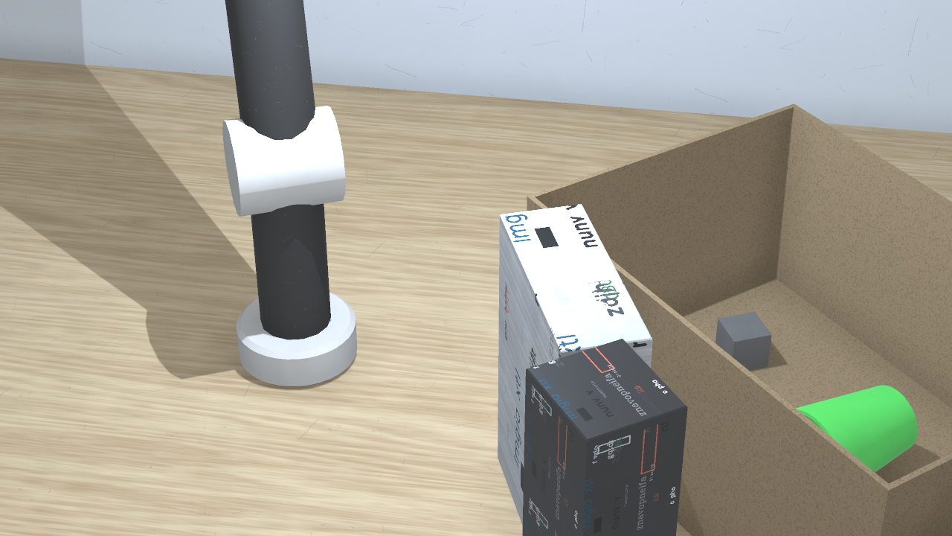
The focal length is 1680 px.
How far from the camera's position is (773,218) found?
141.2 cm

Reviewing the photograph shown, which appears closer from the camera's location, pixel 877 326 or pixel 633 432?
pixel 633 432

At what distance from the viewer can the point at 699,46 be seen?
5.409 feet

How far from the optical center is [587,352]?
99.4cm

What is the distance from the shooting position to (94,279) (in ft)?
4.770

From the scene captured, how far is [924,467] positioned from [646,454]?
0.573 feet

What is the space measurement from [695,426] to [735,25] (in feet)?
1.978

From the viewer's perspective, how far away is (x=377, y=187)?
1.577 m

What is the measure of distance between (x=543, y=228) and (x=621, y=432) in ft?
0.730

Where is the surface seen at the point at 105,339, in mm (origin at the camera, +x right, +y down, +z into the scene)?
(-305, 59, 1383)

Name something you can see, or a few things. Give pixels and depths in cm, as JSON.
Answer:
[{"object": "block", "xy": [744, 339], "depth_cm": 132.4}]

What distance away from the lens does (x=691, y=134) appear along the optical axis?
5.434ft

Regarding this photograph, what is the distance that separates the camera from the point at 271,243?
127.6cm

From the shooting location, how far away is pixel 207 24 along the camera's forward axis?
172.5 centimetres

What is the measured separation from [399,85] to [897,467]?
70.5 cm

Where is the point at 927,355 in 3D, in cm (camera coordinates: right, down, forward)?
(35.2, 6.8, 131.0)

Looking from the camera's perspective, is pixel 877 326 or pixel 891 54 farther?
pixel 891 54

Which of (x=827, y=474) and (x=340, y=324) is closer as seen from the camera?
(x=827, y=474)
